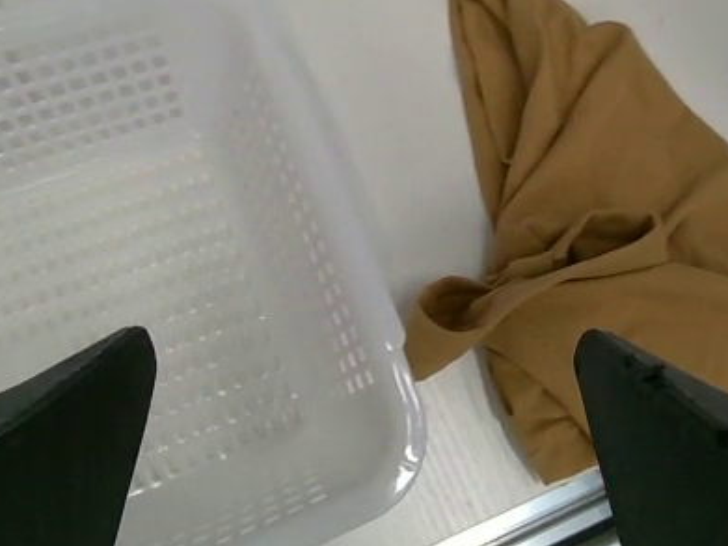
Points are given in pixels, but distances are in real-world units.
From the spot at pixel [594, 517] to the spot at pixel [215, 410] it is 22 centimeters.
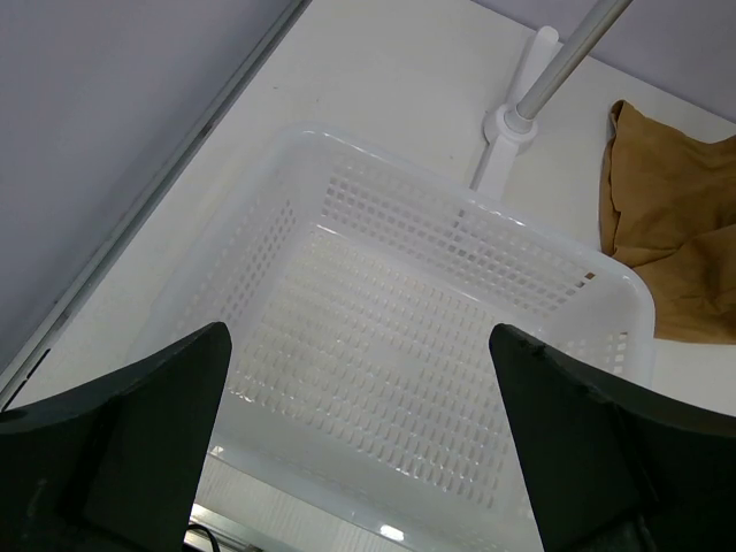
From the spot at pixel [32, 254] to the spot at pixel [368, 275] it is 29 centimeters.
